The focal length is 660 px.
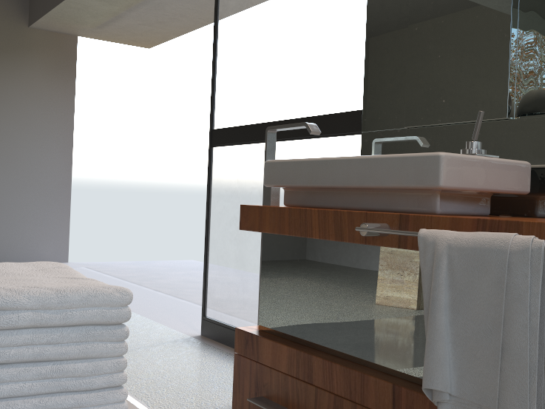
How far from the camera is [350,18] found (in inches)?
197

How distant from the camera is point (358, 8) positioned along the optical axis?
4878 millimetres

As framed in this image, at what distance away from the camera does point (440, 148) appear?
80.8 inches

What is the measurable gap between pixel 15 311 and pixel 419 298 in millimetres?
1122

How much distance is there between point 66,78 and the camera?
662 centimetres

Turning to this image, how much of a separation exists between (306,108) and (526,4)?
3.37 metres

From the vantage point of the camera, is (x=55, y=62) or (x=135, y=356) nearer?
(x=135, y=356)

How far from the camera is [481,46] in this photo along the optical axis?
191 centimetres

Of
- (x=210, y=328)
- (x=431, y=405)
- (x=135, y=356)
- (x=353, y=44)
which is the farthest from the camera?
(x=353, y=44)

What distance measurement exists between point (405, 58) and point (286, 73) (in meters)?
3.35

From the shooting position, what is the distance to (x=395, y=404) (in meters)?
1.54

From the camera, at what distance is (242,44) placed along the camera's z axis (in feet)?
19.2

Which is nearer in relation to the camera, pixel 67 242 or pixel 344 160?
pixel 344 160

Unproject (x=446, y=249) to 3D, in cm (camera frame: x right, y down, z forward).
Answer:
(35, 9, 131)

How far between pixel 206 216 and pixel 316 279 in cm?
164

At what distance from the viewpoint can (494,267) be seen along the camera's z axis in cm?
122

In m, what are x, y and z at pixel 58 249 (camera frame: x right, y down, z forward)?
(-2.16, 0.46, 6.63)

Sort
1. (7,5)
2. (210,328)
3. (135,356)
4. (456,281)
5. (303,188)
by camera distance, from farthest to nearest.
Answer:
(7,5) > (210,328) > (135,356) > (303,188) > (456,281)

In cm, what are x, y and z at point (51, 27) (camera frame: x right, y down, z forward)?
(-216, -172, 637)

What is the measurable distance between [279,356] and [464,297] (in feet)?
2.58

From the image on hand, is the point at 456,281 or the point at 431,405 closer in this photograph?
the point at 456,281

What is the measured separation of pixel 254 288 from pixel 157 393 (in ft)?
22.9

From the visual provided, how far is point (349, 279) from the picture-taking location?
1.76 m
